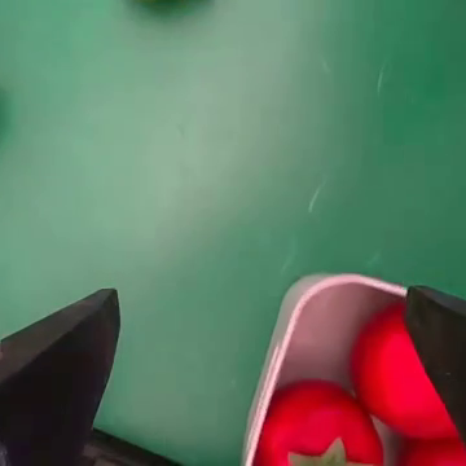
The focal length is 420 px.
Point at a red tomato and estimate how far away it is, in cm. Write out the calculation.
Location: (396, 394)
Edges: (368, 323), (416, 436)
Size in the image = √((416 − 368)² + (436 − 323)²) = 123 px
True size ≈ 6.0 cm
Distance = focal length × true size / size in the image = 420 × 6.0 / 123 = 20.5 cm
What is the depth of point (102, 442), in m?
0.259
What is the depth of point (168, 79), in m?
0.257
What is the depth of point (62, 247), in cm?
26.3
